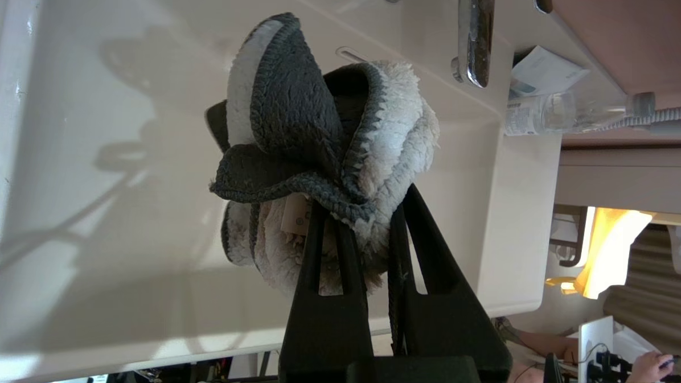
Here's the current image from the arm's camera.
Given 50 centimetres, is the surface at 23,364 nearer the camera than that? Yes.
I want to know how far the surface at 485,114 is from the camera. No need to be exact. About 62 centimetres.
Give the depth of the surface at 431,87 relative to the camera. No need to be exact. About 55 centimetres.
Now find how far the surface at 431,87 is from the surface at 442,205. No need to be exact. About 19 centimetres.
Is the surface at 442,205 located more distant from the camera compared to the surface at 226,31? Yes.
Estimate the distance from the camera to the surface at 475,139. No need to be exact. About 62 centimetres.
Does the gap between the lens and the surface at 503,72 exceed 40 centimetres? Yes.
